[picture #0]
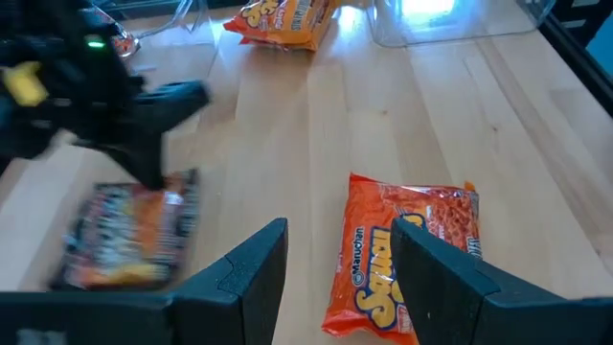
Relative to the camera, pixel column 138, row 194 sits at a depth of thirty-one centimetres.
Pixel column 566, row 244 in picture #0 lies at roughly twenty-six centimetres from the camera.
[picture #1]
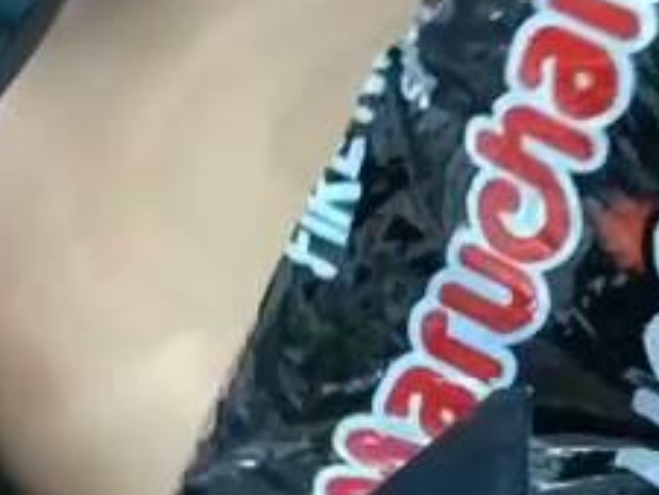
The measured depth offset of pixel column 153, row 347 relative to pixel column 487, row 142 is five centimetres.
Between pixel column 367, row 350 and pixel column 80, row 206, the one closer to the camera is pixel column 367, row 350.
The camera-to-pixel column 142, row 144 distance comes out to fifteen centimetres.
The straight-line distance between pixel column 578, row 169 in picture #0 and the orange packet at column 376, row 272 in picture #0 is twenty-four centimetres.
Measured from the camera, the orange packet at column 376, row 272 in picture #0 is twenty-three centimetres away.
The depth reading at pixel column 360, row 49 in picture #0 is forty-five centimetres.
